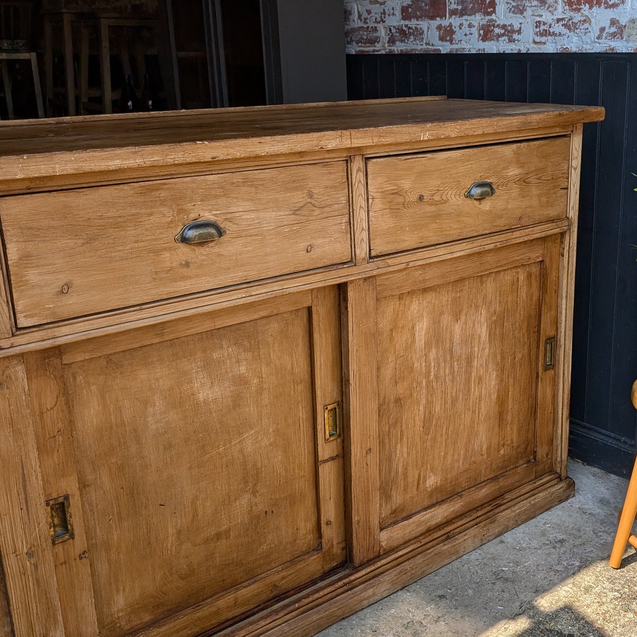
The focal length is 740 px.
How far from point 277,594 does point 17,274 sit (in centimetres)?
93

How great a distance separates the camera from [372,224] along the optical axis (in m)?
1.53

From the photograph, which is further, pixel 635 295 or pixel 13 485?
pixel 635 295

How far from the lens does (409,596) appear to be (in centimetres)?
179

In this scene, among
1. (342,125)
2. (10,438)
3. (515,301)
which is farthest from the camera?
(515,301)

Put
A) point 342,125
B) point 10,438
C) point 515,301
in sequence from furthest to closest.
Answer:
1. point 515,301
2. point 342,125
3. point 10,438

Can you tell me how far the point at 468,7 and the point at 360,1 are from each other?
0.51m

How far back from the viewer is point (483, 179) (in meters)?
1.67

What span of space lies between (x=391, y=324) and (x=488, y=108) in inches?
24.9

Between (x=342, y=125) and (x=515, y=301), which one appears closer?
(x=342, y=125)

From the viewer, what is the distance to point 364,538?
1.74 m

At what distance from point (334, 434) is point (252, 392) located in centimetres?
24

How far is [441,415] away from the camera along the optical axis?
6.00ft

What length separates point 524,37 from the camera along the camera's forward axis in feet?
7.20

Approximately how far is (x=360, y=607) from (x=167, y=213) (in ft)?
3.45

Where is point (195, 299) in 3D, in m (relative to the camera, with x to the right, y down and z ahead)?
(-0.22, -0.03, 1.33)

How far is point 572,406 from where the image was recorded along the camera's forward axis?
7.70 feet

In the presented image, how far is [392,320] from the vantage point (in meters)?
1.67

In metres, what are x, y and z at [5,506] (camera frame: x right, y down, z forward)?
(-0.53, 0.32, 1.25)

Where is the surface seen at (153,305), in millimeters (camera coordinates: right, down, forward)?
(-287, -23, 1289)

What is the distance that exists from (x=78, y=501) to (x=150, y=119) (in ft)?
3.09

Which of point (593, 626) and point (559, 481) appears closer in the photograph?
point (593, 626)

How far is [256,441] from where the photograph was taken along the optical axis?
154 cm
